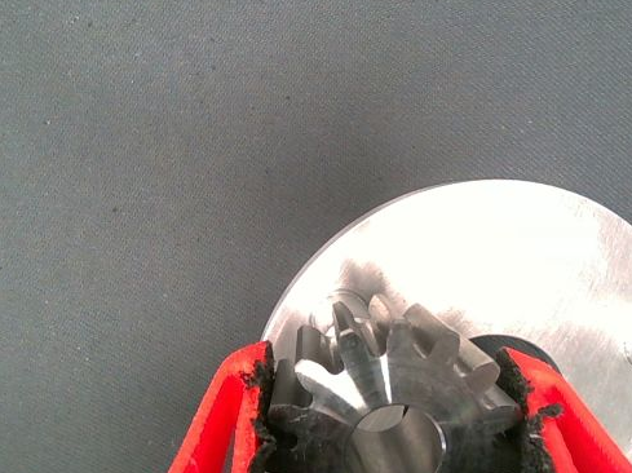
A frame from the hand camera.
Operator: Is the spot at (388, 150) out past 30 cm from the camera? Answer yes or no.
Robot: no
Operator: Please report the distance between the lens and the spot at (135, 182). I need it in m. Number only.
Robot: 0.135
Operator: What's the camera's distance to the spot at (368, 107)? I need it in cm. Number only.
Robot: 13.8
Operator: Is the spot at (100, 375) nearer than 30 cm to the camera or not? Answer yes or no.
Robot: yes
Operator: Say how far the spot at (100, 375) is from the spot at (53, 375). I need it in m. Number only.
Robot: 0.012
